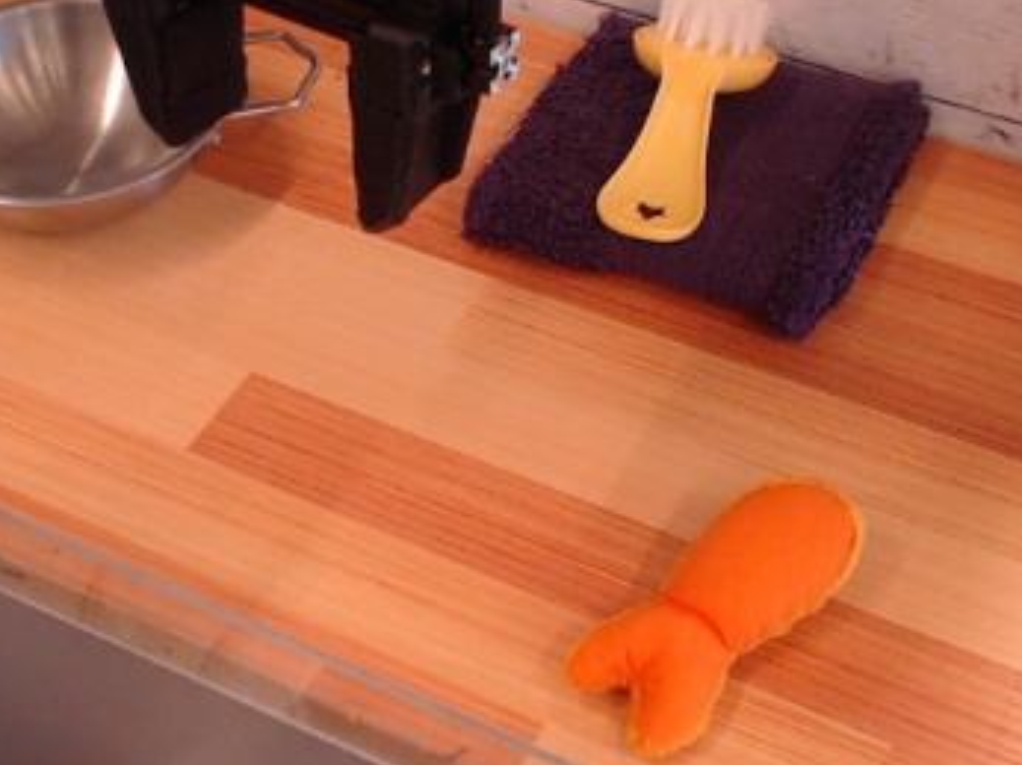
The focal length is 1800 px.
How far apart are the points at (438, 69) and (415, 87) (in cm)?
0.6
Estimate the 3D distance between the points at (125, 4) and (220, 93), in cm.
3.5
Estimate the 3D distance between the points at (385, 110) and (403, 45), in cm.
1.6
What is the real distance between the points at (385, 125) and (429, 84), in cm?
1.3
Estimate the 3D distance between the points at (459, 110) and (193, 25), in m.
0.060
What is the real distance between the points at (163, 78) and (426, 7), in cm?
7.1
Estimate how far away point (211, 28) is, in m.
0.379
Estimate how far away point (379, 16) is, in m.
0.335
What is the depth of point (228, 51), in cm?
38.8
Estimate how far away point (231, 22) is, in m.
0.384
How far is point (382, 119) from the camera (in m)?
0.339
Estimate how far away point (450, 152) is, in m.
0.368
